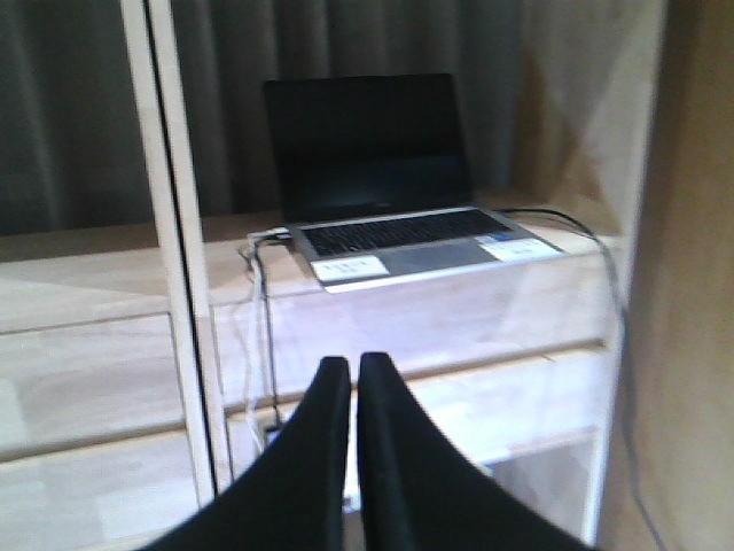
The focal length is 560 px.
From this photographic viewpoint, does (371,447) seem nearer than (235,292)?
Yes

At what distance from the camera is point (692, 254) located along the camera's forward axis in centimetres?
84.4

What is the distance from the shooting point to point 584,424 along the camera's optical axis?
2.711ft

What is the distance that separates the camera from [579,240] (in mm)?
734

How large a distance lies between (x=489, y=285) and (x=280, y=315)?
0.885 ft

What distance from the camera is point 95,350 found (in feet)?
2.06

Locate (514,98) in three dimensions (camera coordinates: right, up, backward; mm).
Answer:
(283, 273, -1014)

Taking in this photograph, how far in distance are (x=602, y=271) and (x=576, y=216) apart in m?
0.09

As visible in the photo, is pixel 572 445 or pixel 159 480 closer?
pixel 159 480

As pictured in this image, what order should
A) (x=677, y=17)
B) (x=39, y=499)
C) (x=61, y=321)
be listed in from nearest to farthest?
(x=61, y=321) → (x=39, y=499) → (x=677, y=17)

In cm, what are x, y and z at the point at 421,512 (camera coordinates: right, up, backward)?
(0.8, -3.0, -6.6)

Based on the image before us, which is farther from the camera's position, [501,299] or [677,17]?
[677,17]

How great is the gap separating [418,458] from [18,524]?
770 millimetres

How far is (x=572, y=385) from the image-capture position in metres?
0.80

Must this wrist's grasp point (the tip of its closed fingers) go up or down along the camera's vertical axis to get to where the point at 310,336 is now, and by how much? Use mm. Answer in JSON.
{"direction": "down", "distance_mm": 67}

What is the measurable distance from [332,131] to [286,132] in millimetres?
65

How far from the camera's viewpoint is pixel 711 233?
0.81 meters

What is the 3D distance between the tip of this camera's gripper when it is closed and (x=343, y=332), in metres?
0.55

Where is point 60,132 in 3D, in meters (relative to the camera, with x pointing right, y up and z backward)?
(-0.456, 0.184, -0.884)

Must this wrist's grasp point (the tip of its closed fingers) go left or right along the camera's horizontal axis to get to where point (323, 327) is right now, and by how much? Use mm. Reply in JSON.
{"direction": "left", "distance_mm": 36}

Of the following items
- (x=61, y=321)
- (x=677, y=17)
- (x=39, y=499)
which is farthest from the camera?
(x=677, y=17)

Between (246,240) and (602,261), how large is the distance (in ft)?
1.58

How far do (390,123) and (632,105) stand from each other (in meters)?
0.32

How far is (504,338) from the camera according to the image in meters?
0.75

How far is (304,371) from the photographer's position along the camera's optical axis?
65.3 centimetres

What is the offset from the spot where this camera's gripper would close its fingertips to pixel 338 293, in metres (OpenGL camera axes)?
(-0.018, -0.016, -0.502)

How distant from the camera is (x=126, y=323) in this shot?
62.6 cm
